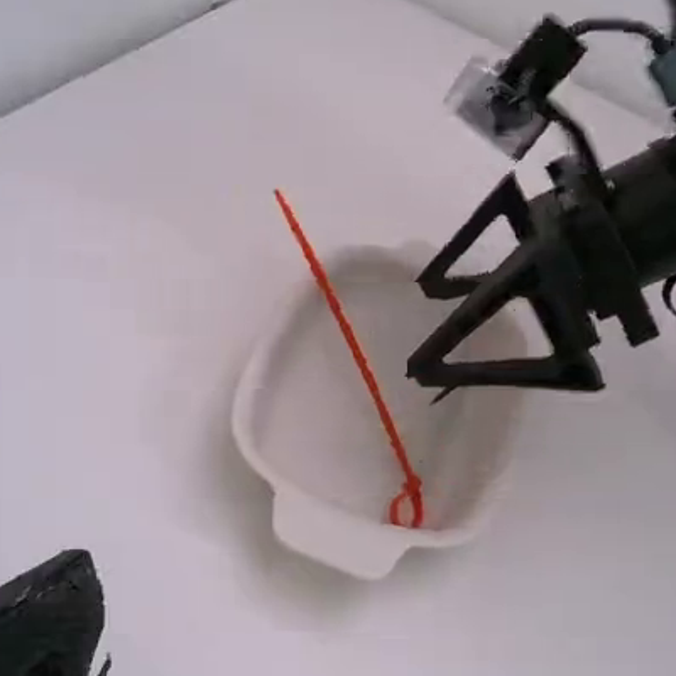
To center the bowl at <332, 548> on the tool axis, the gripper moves 4 cm left and 13 cm down.
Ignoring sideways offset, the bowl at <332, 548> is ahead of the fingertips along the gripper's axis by 15 cm.
